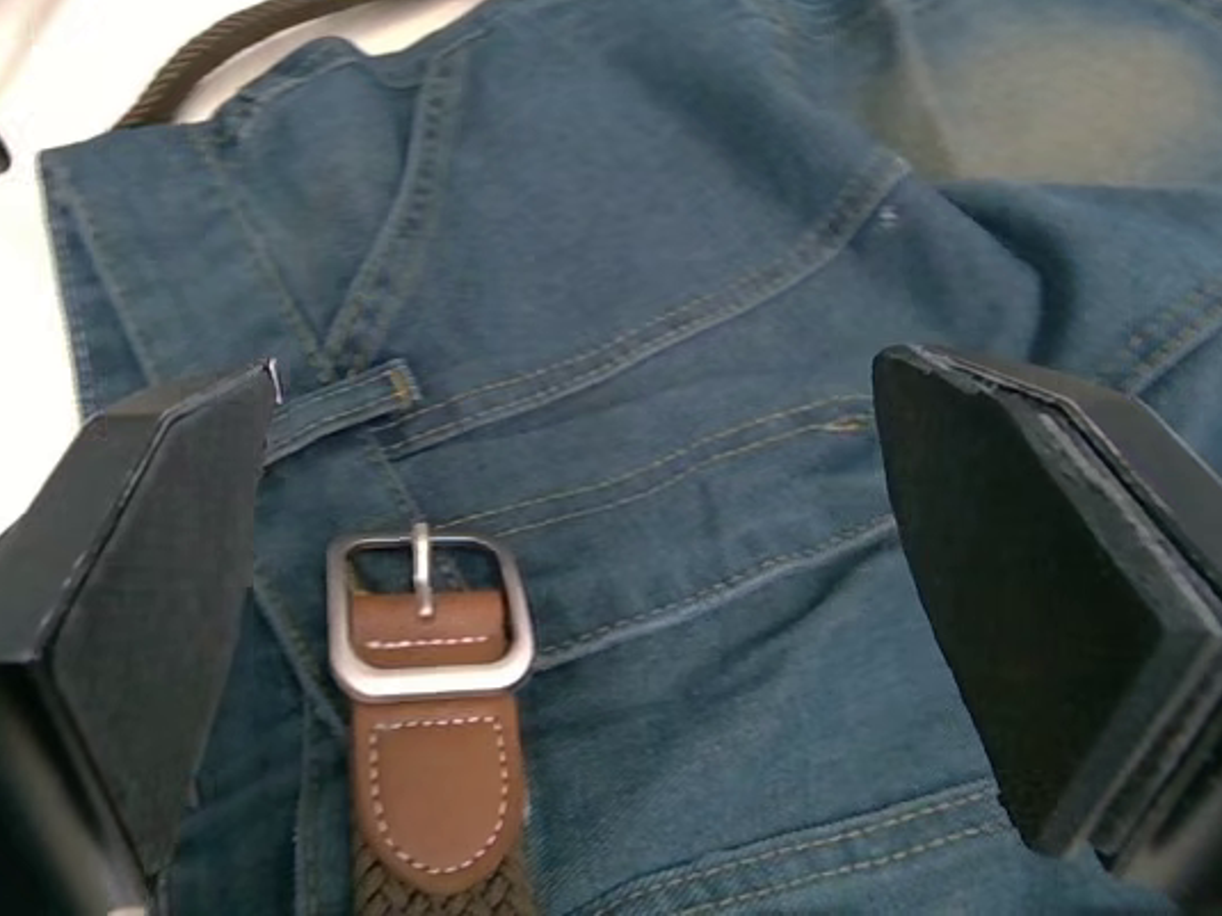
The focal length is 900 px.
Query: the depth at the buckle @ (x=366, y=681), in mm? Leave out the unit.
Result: 149
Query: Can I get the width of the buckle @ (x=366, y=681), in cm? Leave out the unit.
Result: 3.5
